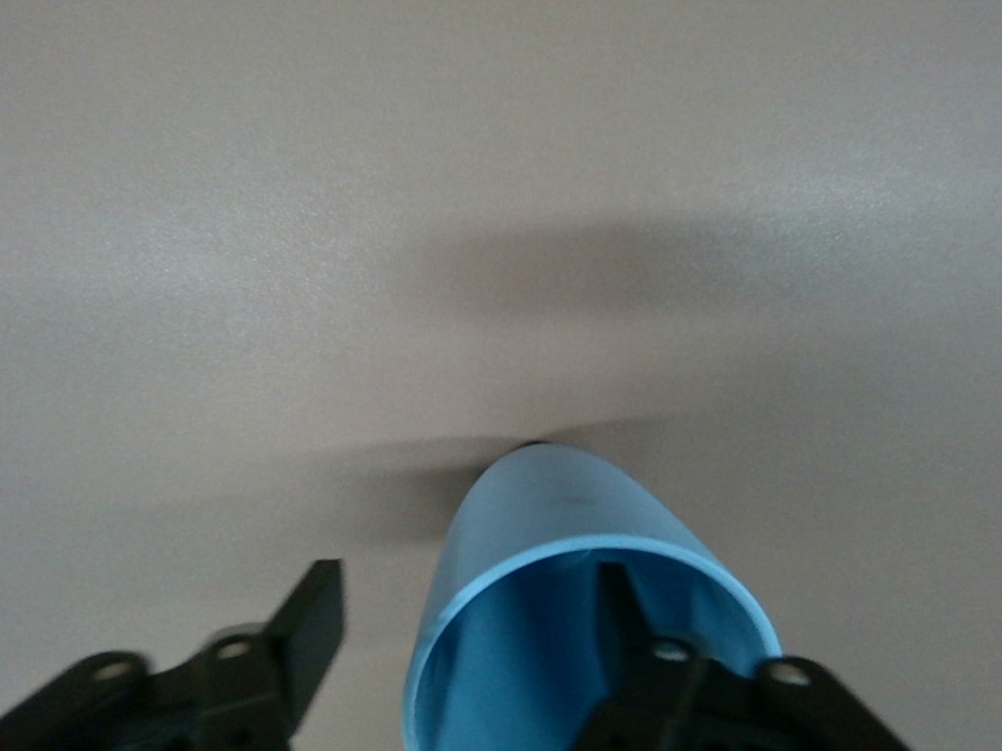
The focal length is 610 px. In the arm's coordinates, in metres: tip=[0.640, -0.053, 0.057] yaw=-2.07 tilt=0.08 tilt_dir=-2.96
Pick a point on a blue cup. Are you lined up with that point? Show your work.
Blue cup: pixel (548, 579)
Going straight down, the gripper lands at: (467, 611)
Offset right in the picture ≈ 0.026 m
Offset up in the picture ≈ -0.012 m, after correcting for the viewing angle (in raw pixels, the point is above the landing spot)
Picture right, in the arm's axes = (cos(yaw), sin(yaw)) = (cos(-2.07), sin(-2.07)) = (-0.479, -0.878)
Picture up, in the arm's axes = (-sin(yaw), cos(yaw)) = (0.878, -0.479)
Move = offset right × picture right + offset up × picture up = 0.026 × (-0.479, -0.878) + (-0.012) × (0.878, -0.479) = (-0.023, -0.017) m
Goal = tip + move = (0.640, -0.053) + (-0.023, -0.017) = (0.617, -0.070) m
Length of the move = √((-0.023)² + (-0.017)²) = 0.029 m
Lined up (within 0.02 m)? 0.029 ≥ 0.02, so no
